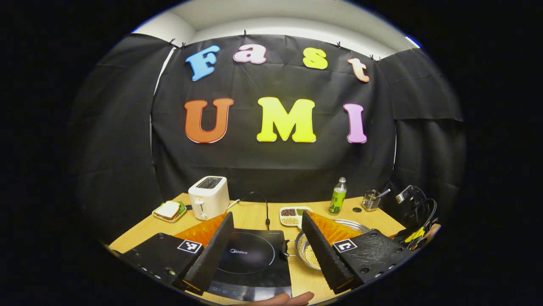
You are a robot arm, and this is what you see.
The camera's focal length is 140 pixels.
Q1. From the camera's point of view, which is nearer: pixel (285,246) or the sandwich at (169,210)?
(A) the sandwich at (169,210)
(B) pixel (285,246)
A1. B

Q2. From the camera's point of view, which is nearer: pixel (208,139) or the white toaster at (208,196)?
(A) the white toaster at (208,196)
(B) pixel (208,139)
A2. A

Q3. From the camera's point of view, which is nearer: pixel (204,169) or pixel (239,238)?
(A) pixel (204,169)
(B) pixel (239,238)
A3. B

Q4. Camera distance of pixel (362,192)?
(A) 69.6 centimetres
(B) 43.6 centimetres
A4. A

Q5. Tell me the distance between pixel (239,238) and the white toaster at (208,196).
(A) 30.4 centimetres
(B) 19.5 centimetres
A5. B

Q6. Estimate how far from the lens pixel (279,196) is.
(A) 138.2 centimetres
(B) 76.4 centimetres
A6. B

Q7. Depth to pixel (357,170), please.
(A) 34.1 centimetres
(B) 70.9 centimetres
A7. B

